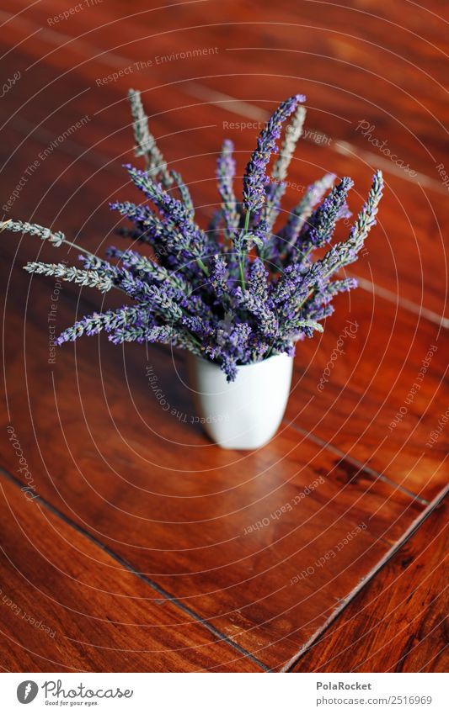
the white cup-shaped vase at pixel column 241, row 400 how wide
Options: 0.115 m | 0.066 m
0.066 m
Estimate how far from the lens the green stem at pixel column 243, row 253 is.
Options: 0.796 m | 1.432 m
0.796 m
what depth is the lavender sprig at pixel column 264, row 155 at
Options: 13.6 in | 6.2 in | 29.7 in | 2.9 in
29.7 in
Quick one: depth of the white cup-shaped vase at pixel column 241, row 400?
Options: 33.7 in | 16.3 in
33.7 in
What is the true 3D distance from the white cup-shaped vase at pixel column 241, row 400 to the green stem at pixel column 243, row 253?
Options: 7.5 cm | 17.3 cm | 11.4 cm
11.4 cm
